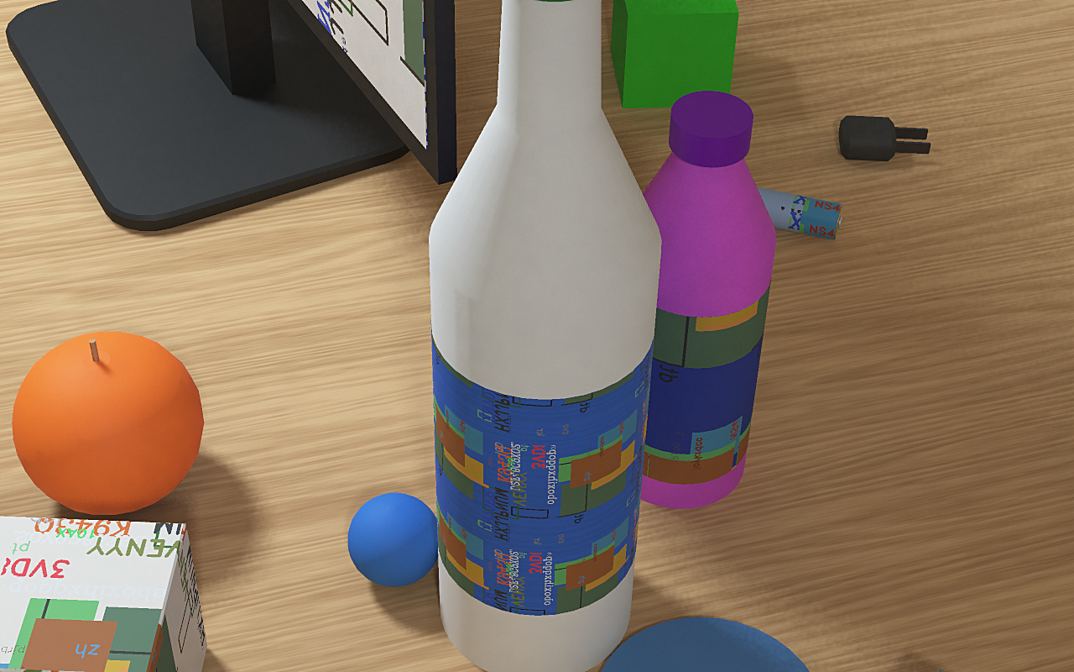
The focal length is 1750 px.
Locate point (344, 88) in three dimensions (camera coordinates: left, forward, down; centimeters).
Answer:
(10.4, 94.3, -13.3)

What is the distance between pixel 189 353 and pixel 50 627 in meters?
0.227

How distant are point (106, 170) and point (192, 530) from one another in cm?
24.5

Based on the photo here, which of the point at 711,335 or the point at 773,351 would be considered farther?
the point at 773,351

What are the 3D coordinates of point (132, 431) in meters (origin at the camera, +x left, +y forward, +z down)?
(0.158, 0.683, 0.037)

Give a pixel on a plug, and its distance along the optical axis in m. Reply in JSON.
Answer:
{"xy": [878, 139], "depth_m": 0.909}

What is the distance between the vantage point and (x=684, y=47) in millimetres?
928

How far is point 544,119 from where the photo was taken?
520mm

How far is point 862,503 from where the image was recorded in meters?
0.739

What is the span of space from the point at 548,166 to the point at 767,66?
0.485 m

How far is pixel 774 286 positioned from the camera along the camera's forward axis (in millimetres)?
843

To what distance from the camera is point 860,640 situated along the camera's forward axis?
2.247ft

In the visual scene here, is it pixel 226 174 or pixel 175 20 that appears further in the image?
pixel 175 20

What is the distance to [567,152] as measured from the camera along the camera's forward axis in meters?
0.527

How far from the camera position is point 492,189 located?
1.760 feet

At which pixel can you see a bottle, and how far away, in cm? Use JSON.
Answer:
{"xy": [706, 303], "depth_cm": 65.8}

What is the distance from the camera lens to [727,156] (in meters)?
0.631

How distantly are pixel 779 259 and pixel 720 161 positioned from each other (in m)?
0.233

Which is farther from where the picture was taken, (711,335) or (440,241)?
(711,335)
